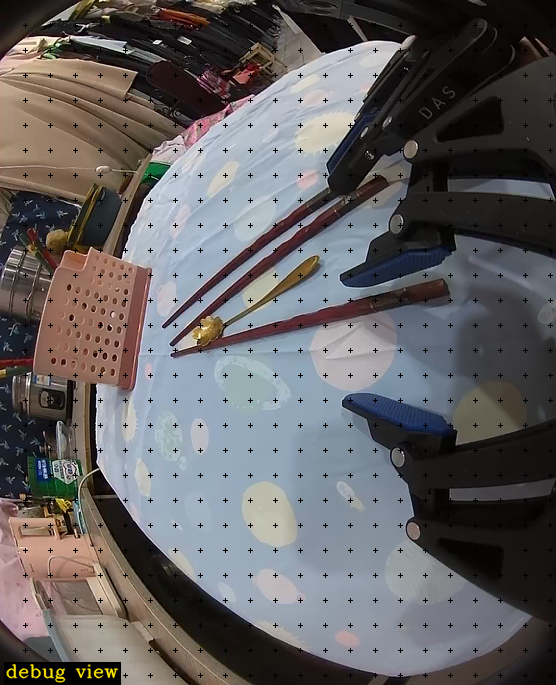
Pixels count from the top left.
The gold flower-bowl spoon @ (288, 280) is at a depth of 16.5 centimeters.
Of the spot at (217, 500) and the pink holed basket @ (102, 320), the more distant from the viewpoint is the pink holed basket @ (102, 320).
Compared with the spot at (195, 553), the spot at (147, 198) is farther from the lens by 35.3 centimeters.
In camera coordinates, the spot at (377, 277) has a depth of 10.3 centimeters.
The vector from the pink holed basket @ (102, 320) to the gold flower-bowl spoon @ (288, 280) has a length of 26.6 centimeters.
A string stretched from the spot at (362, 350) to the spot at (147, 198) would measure 66.2 centimeters.
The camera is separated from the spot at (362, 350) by 12.8 centimeters.
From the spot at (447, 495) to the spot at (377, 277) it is 8.8 centimeters.
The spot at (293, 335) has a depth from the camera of 15.8 centimeters.
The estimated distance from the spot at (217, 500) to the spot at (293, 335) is 14.0 centimeters.
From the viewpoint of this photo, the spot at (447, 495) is 6.1 centimeters away.
